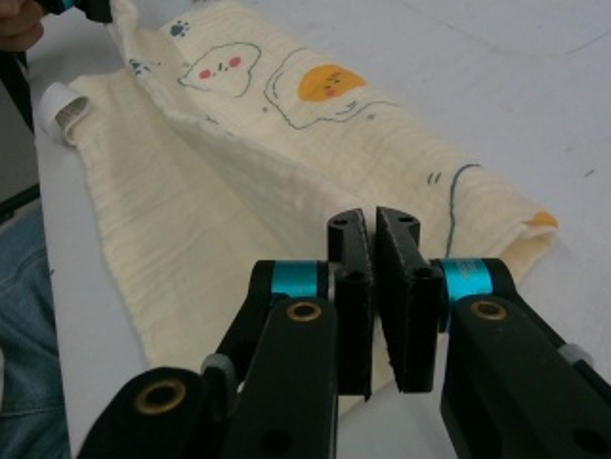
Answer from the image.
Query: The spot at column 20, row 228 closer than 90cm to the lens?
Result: yes
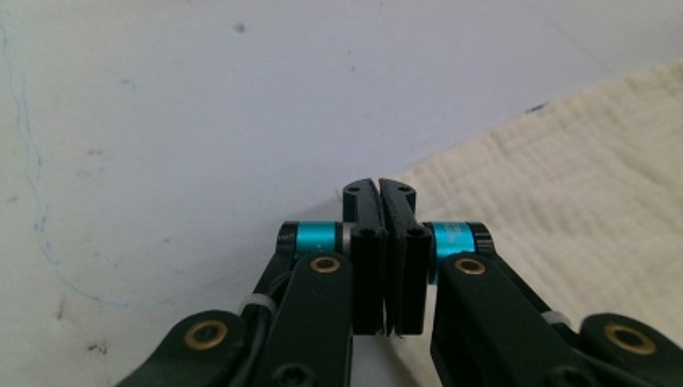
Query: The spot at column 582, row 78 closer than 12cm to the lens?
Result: no
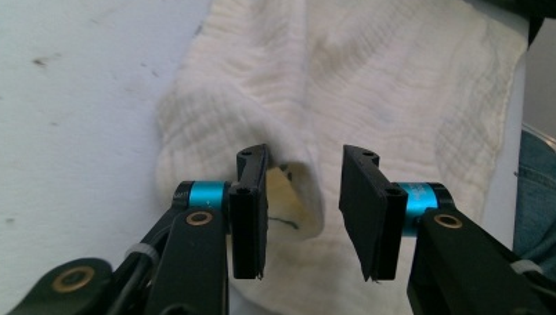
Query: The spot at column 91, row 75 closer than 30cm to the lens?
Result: yes
